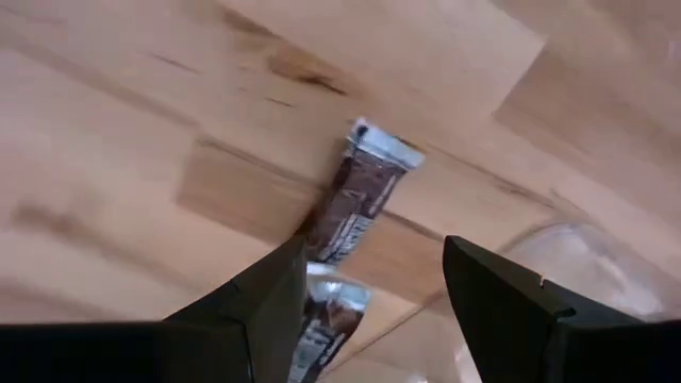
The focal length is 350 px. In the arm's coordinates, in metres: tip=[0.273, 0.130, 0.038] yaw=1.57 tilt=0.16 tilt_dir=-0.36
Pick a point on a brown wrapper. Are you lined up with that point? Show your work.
Brown wrapper: pixel (379, 159)
Where the gripper would land: (378, 185)
Gap right in the image ~ 0.000 m
Gap up in the image ~ 0.011 m
Image right, in the arm's axes = (cos(yaw), sin(yaw)) = (cos(1.57), sin(1.57)) = (0.001, 1.000)
Image up, in the arm's axes = (-sin(yaw), cos(yaw)) = (-1.000, 0.001)
Move = gap right * image right + gap up * image up = 0.000 * (0.001, 1.000) + 0.011 * (-1.000, 0.001) = (-0.011, 0.000) m
Target = tip + move = (0.273, 0.130) + (-0.011, 0.000) = (0.262, 0.130) m
Distance to move = sqrt((-0.011)**2 + 0.000**2) = 0.011 m
Lined up (within 0.02 m)? 0.011 < 0.02, so yes
